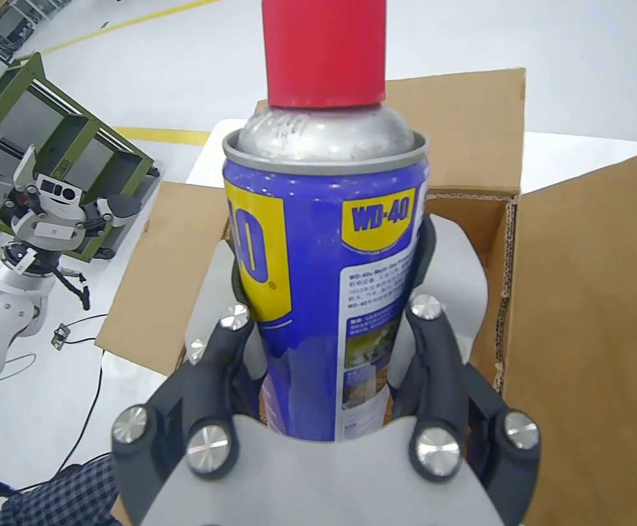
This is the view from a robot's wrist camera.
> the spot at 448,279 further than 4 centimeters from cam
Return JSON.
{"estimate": true}
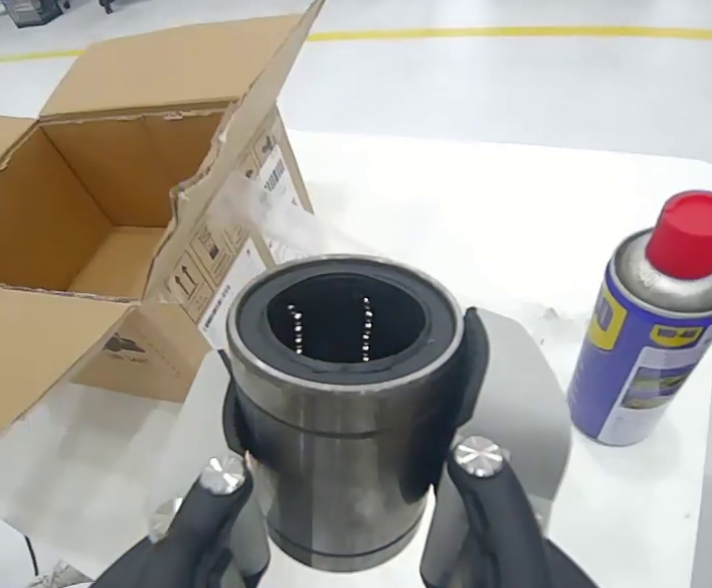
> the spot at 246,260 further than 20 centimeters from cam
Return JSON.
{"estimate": true}
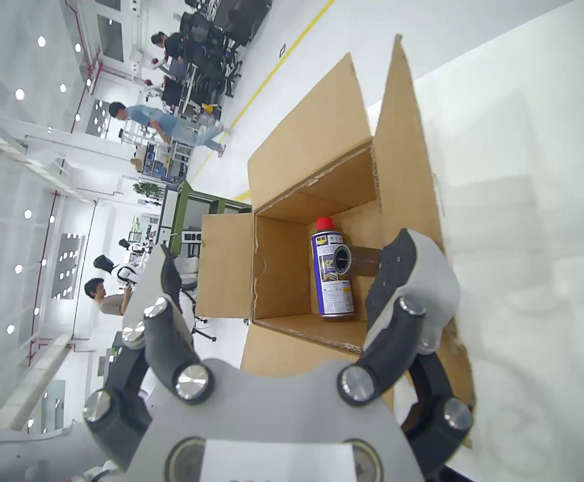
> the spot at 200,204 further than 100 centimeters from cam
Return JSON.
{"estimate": true}
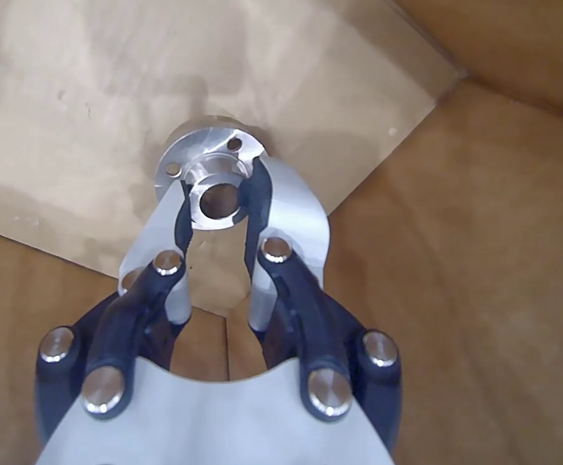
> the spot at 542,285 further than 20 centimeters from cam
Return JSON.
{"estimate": false}
